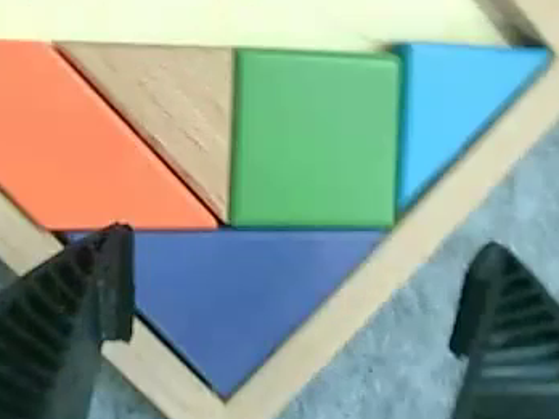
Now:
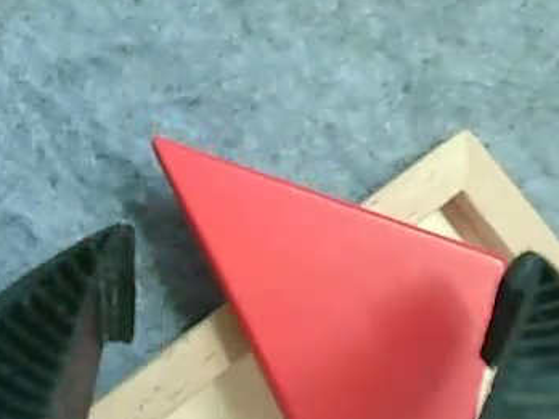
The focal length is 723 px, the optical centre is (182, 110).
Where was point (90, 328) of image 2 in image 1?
on the gripper
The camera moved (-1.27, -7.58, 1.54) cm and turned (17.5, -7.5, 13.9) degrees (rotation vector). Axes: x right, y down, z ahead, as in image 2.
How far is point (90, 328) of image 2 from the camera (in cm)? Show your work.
Same point in image 1: it moves with the camera, so can't triangulate
Depth: about 10.9 cm
